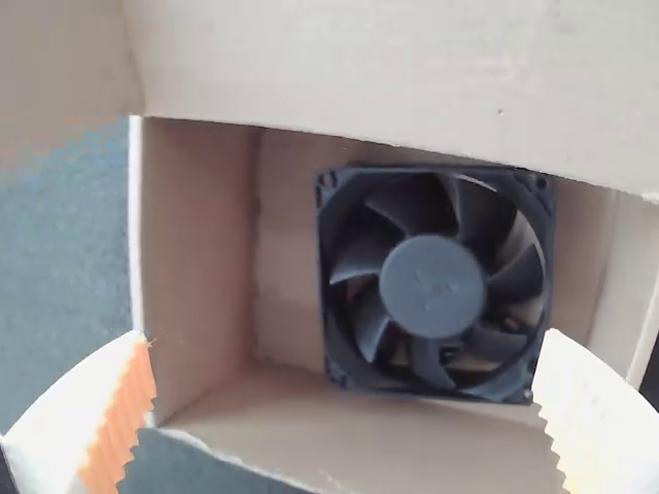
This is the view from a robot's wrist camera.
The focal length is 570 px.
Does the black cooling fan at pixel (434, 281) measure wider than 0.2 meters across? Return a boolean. false
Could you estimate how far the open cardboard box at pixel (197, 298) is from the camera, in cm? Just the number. 23.0
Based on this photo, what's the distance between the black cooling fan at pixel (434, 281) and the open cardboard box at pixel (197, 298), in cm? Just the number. 9.6
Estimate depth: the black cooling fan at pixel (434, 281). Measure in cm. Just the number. 21.7
